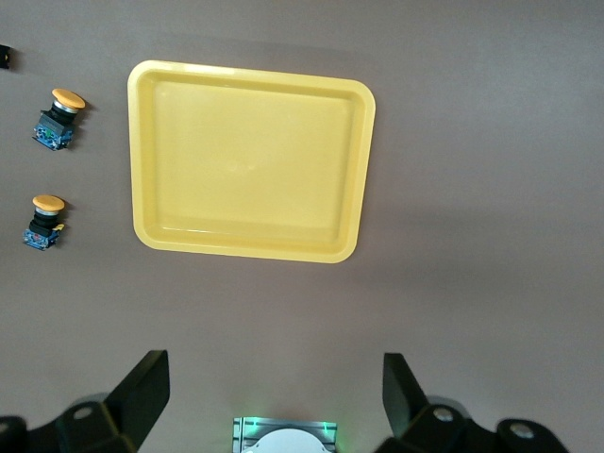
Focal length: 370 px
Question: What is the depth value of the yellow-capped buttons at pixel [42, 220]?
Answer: 53.4 centimetres

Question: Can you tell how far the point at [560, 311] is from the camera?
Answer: 62.2 centimetres

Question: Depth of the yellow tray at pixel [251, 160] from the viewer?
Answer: 54.1 centimetres

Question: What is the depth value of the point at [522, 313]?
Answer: 62.2 centimetres

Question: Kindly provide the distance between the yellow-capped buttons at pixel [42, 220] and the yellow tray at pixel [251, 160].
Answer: 32.0 centimetres

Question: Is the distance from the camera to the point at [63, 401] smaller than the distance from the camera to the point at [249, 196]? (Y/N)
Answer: N

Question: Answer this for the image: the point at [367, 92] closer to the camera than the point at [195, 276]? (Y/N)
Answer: Y

